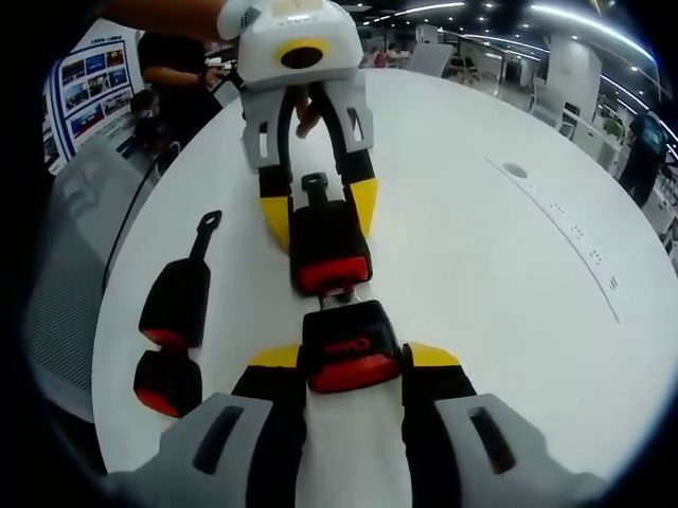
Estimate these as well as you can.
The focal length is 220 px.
The depth at the spot at column 256, row 365 is 3.2 inches.
The spot at column 311, row 270 is at a depth of 5.3 inches.
The spot at column 449, row 329 has a depth from the camera of 5.0 inches.
From the viewpoint of this photo, the spot at column 477, row 310 is 5.2 inches away.
